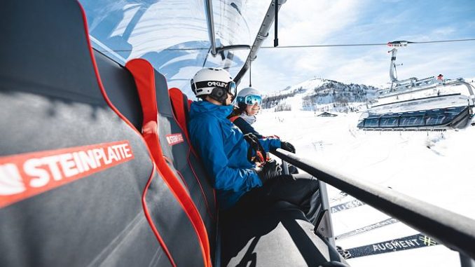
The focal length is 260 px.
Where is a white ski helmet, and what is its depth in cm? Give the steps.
Pixel: (212, 83)
Endpoints: (190, 81), (235, 83)
Size in the image = sqrt((235 - 190)^2 + (83 - 81)^2) = 45 px
Actual size ≈ 29.1 cm
Depth = focal length * actual size / size in the image = 260 * 29.1 / 45 = 168.1 cm
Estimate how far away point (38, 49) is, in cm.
52.9
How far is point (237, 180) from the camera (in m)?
1.380
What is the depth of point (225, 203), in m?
1.472
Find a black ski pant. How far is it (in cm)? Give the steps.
Pixel: (283, 192)
Endpoints: (225, 211), (319, 191)
Size in the image = sqrt((319 - 225)^2 + (211 - 191)^2) = 96 px
Actual size ≈ 54.4 cm
Depth = focal length * actual size / size in the image = 260 * 54.4 / 96 = 147.3 cm
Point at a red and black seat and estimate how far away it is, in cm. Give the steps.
Pixel: (173, 144)
Endpoints: (134, 60), (212, 254)
Size in the image = sqrt((212 - 134)^2 + (254 - 60)^2) = 209 px
Actual size ≈ 80.5 cm
Depth = focal length * actual size / size in the image = 260 * 80.5 / 209 = 100.1 cm
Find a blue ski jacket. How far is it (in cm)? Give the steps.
Pixel: (224, 151)
Endpoints: (200, 101), (244, 193)
Size in the image = sqrt((244 - 200)^2 + (193 - 101)^2) = 102 px
Actual size ≈ 55.2 cm
Depth = focal length * actual size / size in the image = 260 * 55.2 / 102 = 140.7 cm
